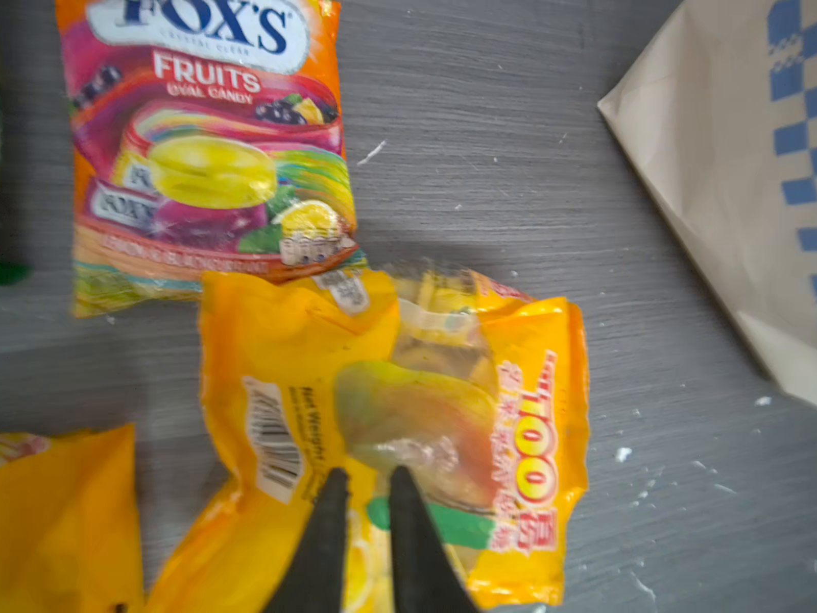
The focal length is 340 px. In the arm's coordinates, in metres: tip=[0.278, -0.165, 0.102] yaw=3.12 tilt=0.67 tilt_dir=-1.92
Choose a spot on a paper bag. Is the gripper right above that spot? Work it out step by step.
Paper bag: at (722, 111)
Where the gripper would land: (350, 471)
Offset right in the picture ≈ 0.214 m
Offset up in the picture ≈ 0.161 m
Picture right, in the arm's axes = (cos(yaw), sin(yaw)) = (cos(3.12), sin(3.12)) = (-1.000, 0.022)
Picture up, in the arm's axes = (-sin(yaw), cos(yaw)) = (-0.022, -1.000)
Move = offset right × picture right + offset up × picture up = 0.214 × (-1.000, 0.022) + 0.161 × (-0.022, -1.000) = (-0.218, -0.156) m
New position = tip + move = (0.278, -0.165) + (-0.218, -0.156) = (0.060, -0.321) m
Length of the move = √((-0.218)² + (-0.156)²) = 0.268 m
Lined up (within 0.02 m)? 0.268 ≥ 0.02, so no
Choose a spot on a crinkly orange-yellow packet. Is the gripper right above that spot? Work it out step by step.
Crinkly orange-yellow packet: at (212, 177)
Where the gripper would land: (350, 471)
Offset right in the picture ≈ -0.054 m
Offset up in the picture ≈ 0.107 m
Picture right, in the arm's axes = (cos(yaw), sin(yaw)) = (cos(3.12), sin(3.12)) = (-1.000, 0.022)
Picture up, in the arm's axes = (-sin(yaw), cos(yaw)) = (-0.022, -1.000)
Move = offset right × picture right + offset up × picture up = -0.054 × (-1.000, 0.022) + 0.107 × (-0.022, -1.000) = (0.052, -0.108) m
New position = tip + move = (0.278, -0.165) + (0.052, -0.108) = (0.330, -0.273) m
Length of the move = √(0.052² + (-0.108)²) = 0.120 m
Lined up (within 0.02 m)? 0.120 ≥ 0.02, so no
